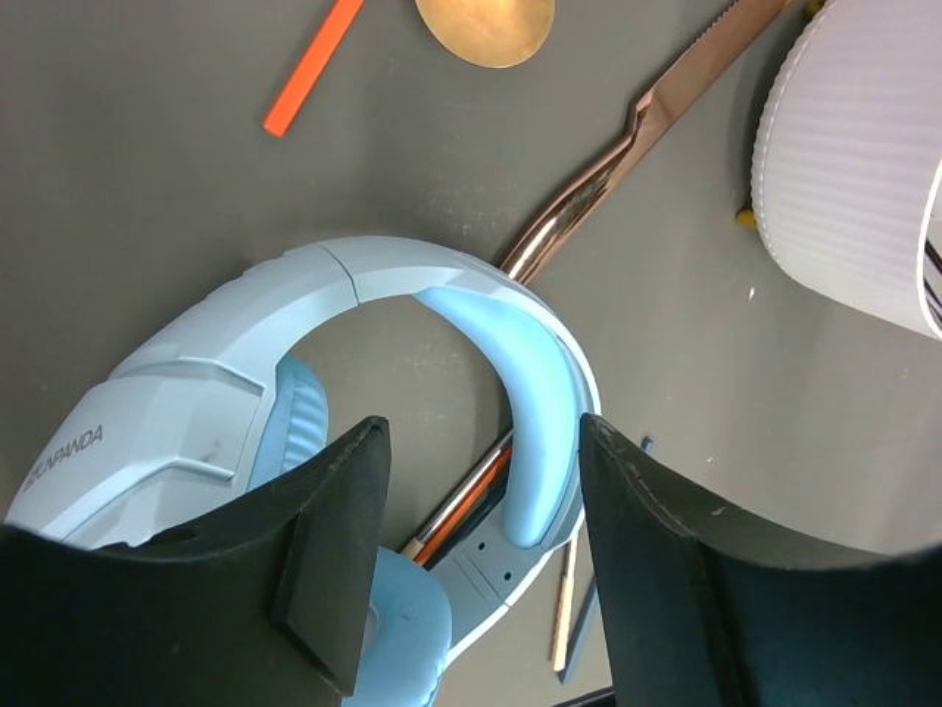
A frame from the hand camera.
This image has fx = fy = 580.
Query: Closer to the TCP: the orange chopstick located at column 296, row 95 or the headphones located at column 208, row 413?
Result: The headphones.
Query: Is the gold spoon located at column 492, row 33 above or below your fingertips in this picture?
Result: Above.
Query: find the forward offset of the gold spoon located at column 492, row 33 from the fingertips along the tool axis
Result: 10.9 cm.
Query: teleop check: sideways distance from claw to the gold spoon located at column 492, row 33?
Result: Right by 0.2 cm.
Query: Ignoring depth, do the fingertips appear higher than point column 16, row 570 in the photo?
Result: Yes.
